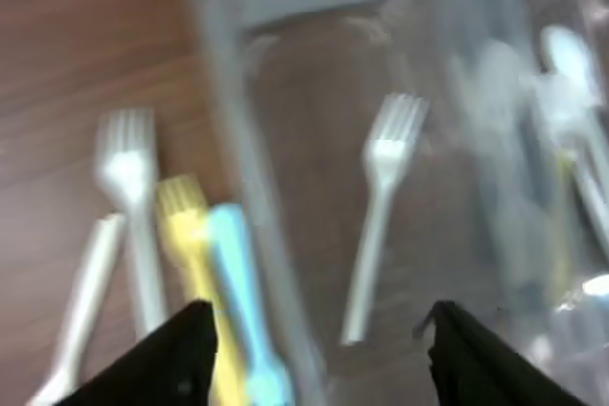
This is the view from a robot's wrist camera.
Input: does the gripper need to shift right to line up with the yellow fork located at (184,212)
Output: no
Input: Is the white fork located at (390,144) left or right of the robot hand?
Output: Right.
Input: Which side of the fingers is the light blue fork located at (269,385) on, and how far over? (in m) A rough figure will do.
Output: 0.04 meters to the left, roughly.
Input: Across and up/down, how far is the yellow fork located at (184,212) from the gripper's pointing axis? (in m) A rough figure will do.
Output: Shift 0.09 meters to the left and 0.08 meters down.
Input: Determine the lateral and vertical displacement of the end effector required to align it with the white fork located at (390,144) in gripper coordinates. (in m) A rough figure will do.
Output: In the gripper frame, pointing the fingers straight at the white fork located at (390,144) calls for a shift of 0.04 meters to the right and 0.05 meters down.
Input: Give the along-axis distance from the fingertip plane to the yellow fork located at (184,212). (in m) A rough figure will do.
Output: The yellow fork located at (184,212): 0.17 meters.
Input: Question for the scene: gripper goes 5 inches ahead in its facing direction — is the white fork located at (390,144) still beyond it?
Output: yes
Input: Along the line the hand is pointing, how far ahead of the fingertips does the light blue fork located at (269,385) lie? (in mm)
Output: Roughly 118 millimeters ahead of the tips.
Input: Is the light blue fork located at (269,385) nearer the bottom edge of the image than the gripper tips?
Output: Yes.
